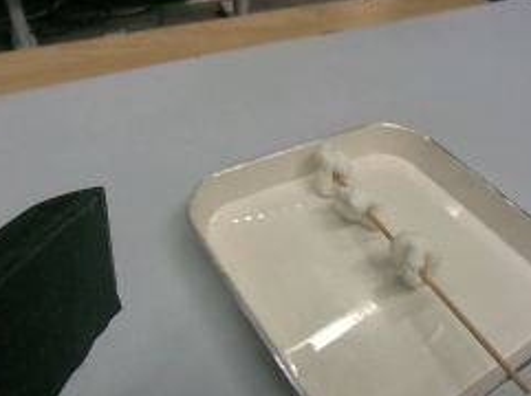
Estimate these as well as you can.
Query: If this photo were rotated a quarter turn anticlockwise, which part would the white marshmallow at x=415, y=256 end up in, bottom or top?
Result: top
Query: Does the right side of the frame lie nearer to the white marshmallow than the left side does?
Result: yes
